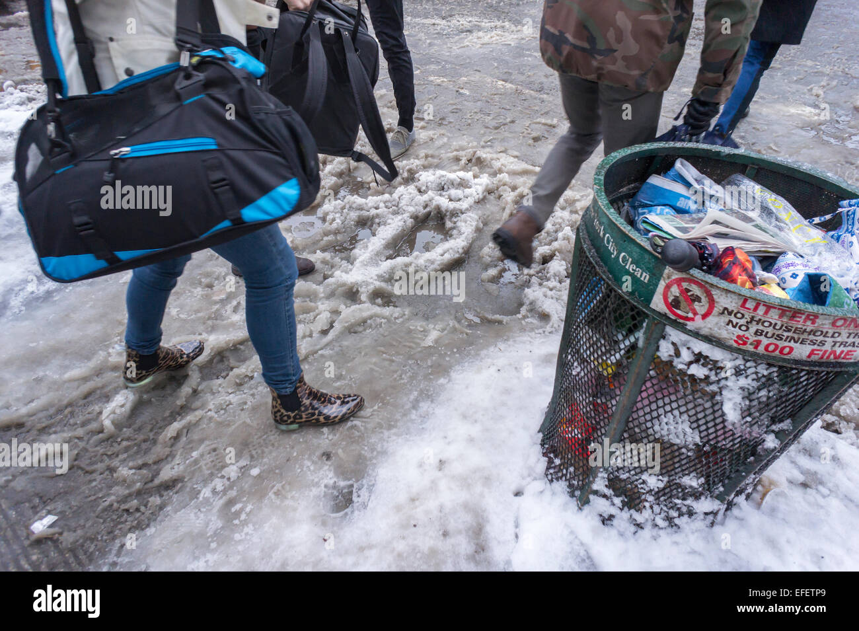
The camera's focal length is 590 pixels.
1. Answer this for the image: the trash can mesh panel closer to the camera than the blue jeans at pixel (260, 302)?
yes
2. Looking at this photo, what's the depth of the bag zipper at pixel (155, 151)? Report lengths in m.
1.02 meters
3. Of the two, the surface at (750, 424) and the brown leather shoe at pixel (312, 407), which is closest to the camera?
the surface at (750, 424)
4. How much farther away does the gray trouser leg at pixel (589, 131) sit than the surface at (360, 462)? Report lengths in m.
0.26 meters
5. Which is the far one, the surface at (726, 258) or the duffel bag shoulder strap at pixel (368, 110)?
the duffel bag shoulder strap at pixel (368, 110)
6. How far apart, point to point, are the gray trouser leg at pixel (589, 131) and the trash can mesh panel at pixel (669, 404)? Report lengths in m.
0.95 meters
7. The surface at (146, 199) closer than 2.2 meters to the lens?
yes
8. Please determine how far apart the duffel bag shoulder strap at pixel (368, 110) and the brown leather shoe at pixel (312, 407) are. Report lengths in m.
0.82 meters
